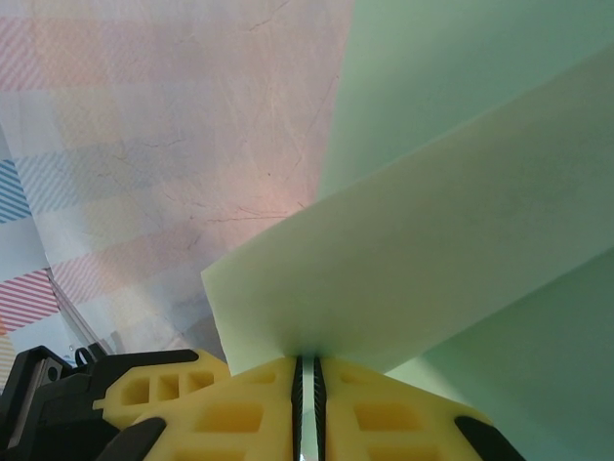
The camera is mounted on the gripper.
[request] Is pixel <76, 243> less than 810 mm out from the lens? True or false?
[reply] true
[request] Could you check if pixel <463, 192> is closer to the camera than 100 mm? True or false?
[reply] true
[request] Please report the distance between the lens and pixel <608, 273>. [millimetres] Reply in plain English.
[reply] That's 63 mm.
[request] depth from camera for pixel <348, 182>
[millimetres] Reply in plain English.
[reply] Estimated at 95 mm.
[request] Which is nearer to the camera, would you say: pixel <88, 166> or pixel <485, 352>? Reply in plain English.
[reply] Should be pixel <485, 352>.
